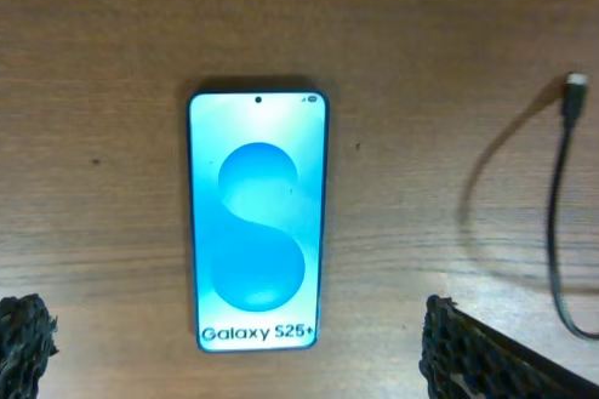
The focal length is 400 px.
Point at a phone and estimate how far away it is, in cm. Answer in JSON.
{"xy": [258, 131], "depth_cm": 21.0}
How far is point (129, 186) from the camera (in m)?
0.221
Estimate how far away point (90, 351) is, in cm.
24.5
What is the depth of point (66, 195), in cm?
22.0
